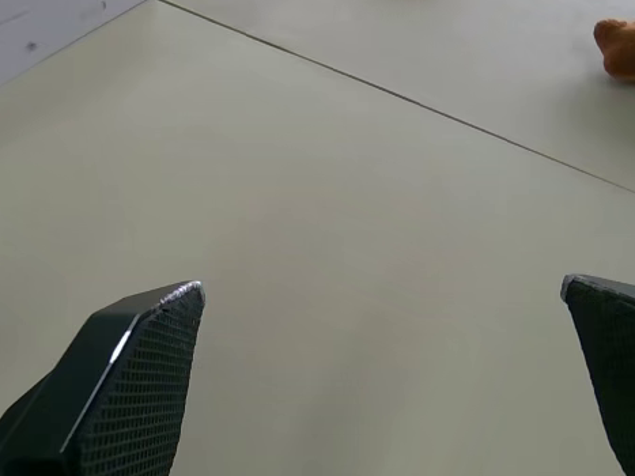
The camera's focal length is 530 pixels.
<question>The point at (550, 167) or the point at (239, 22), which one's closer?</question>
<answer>the point at (550, 167)</answer>
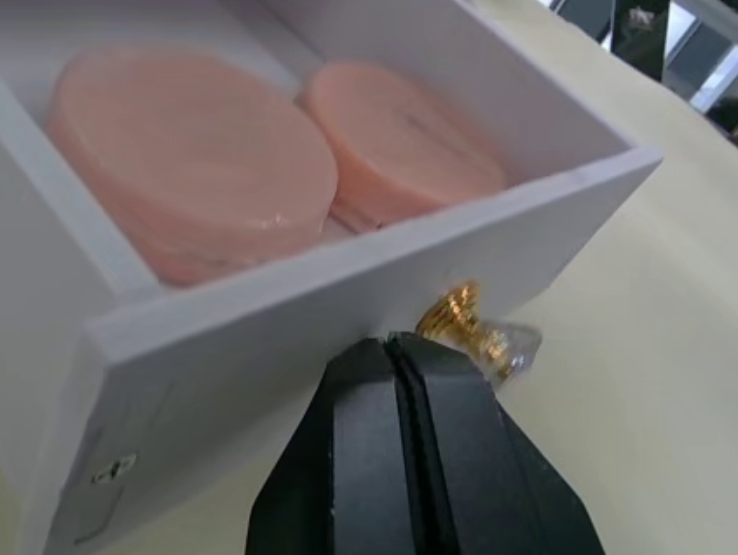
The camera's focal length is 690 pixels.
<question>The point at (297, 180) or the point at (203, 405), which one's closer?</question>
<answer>the point at (203, 405)</answer>
